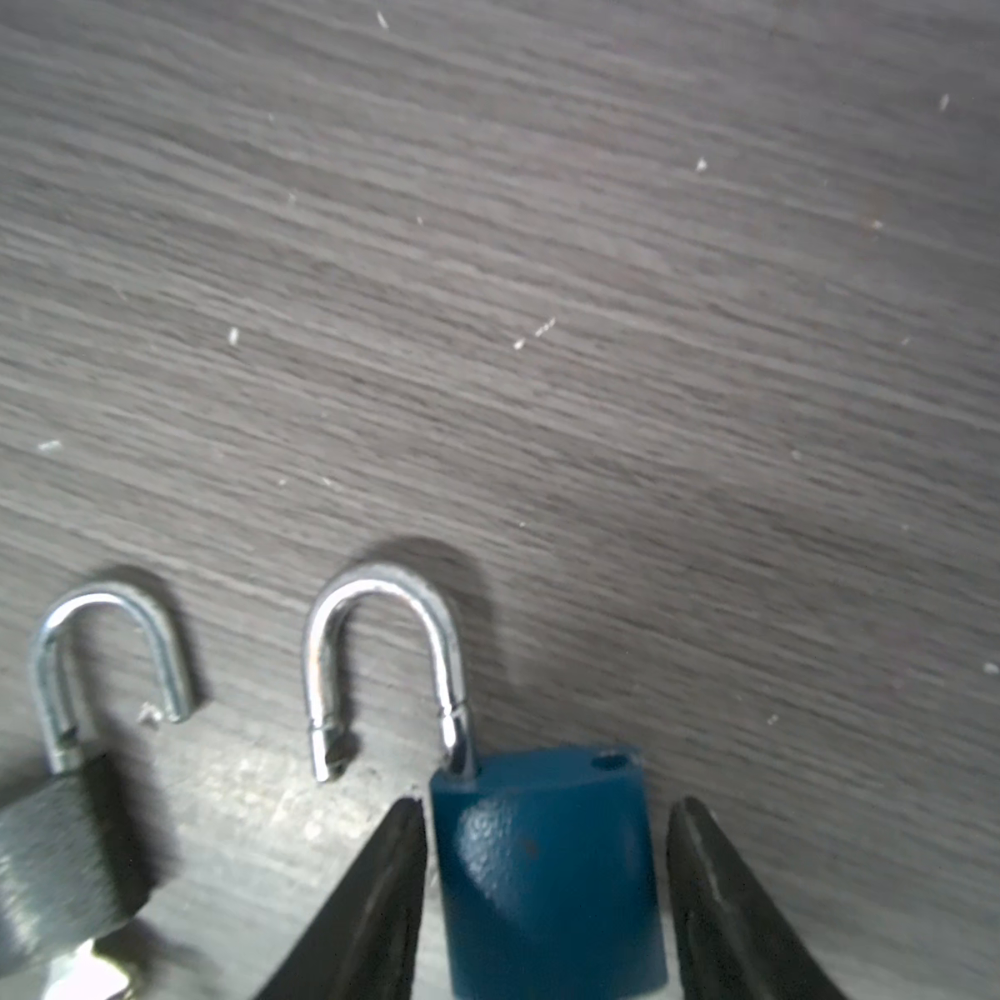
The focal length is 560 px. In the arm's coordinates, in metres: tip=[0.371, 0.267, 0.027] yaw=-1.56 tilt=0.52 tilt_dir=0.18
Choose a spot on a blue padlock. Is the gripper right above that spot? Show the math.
Blue padlock: pixel (547, 873)
Going straight down, the gripper lands at: (543, 826)
Offset right in the image: about 0.001 m
Offset up in the image: about -0.004 m
Image right, in the arm's axes = (cos(yaw), sin(yaw)) = (cos(-1.56), sin(-1.56)) = (0.011, -1.000)
Image up, in the arm's axes = (-sin(yaw), cos(yaw)) = (1.000, 0.011)
Move = offset right * image right + offset up * image up = 0.001 * (0.011, -1.000) + (-0.004) * (1.000, 0.011) = (-0.004, -0.001) m
Goal = tip + move = (0.371, 0.267) + (-0.004, -0.001) = (0.367, 0.266) m
Distance to move = sqrt((-0.004)^2 + (-0.001)^2) = 0.004 m
Lined up (within 0.02 m)? 0.004 < 0.02, so yes
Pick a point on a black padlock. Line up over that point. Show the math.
Black padlock: pixel (28, 884)
Going straight down, the gripper lands at: (543, 826)
Offset right in the image: about -0.091 m
Offset up in the image: about -0.011 m
Image right, in the arm's axes = (cos(yaw), sin(yaw)) = (cos(-1.56), sin(-1.56)) = (0.011, -1.000)
Image up, in the arm's axes = (-sin(yaw), cos(yaw)) = (1.000, 0.011)
Move = offset right * image right + offset up * image up = -0.091 * (0.011, -1.000) + (-0.011) * (1.000, 0.011) = (-0.012, 0.091) m
Goal = tip + move = (0.371, 0.267) + (-0.012, 0.091) = (0.359, 0.358) m
Distance to move = sqrt((-0.012)^2 + 0.091^2) = 0.092 m
Lined up before moving (within 0.02 m)? 0.092 >= 0.02, so no
